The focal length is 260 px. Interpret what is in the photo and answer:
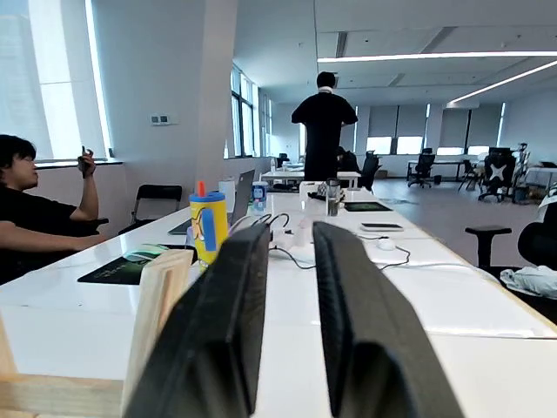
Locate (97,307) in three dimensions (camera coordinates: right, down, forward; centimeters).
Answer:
(-37.3, 17.3, 53.6)

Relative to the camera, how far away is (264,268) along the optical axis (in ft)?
0.27

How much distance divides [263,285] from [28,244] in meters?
1.34

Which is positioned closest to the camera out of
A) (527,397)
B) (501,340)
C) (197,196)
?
(527,397)

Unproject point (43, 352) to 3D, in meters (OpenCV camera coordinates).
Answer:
(-0.378, 0.206, 0.414)

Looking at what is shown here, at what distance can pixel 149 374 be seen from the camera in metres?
0.05

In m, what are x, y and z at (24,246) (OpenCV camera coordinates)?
(-0.977, 0.091, 0.997)

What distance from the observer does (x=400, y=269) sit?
0.69 metres

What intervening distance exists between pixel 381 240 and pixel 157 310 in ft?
2.61

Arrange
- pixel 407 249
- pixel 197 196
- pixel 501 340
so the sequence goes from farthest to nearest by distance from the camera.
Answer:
pixel 407 249
pixel 197 196
pixel 501 340

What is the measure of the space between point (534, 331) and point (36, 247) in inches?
58.94

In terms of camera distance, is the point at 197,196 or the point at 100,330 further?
the point at 197,196

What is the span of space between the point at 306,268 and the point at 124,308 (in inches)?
16.46

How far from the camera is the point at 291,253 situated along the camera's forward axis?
29.78 inches

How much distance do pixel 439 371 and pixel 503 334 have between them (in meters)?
0.54

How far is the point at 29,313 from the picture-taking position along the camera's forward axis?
1.687 feet

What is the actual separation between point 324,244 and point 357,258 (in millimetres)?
10

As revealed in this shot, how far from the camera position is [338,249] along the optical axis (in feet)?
0.24

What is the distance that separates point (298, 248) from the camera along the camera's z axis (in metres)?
0.78

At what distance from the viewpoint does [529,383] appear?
0.34 meters

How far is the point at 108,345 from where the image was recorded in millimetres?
429

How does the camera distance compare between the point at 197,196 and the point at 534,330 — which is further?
the point at 197,196

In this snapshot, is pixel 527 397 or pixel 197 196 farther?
pixel 197 196
